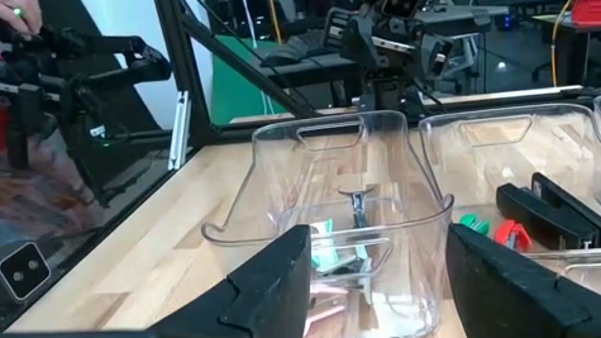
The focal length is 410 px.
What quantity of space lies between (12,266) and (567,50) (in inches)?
140.39

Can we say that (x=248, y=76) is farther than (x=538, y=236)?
Yes

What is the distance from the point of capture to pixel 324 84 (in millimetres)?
1087

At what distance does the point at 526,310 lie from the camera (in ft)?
0.213

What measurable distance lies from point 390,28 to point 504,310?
20.39 inches

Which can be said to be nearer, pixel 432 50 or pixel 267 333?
pixel 267 333

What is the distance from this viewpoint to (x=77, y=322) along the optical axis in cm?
37.1

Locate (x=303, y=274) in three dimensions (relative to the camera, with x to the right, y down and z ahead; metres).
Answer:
(0.001, 0.023, 0.092)

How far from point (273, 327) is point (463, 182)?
1.478 feet

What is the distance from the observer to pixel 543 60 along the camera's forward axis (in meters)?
3.241

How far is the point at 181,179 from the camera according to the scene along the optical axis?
0.662 metres

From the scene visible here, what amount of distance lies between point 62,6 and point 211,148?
236.4cm

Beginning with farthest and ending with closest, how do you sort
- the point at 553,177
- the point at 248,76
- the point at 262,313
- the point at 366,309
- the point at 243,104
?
1. the point at 243,104
2. the point at 248,76
3. the point at 553,177
4. the point at 366,309
5. the point at 262,313

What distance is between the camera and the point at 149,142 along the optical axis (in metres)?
0.846

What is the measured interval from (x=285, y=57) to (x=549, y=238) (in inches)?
34.59

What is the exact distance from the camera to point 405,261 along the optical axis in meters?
0.296

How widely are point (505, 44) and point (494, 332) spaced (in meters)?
3.907

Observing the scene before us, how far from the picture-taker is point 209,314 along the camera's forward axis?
0.064m

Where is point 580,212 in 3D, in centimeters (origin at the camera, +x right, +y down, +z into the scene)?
(23.8, 3.7, 32.8)

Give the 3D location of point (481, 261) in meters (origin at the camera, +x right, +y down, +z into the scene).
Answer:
(0.037, 0.019, 0.081)

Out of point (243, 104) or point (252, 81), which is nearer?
point (252, 81)

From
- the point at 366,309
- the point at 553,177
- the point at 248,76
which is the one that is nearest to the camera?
the point at 366,309

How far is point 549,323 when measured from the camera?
0.059 meters
